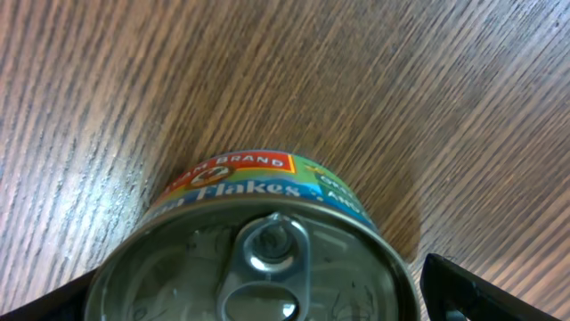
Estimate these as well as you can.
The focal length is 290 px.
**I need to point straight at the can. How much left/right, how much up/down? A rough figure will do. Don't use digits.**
Five millimetres to the left, twenty-seven millimetres up.

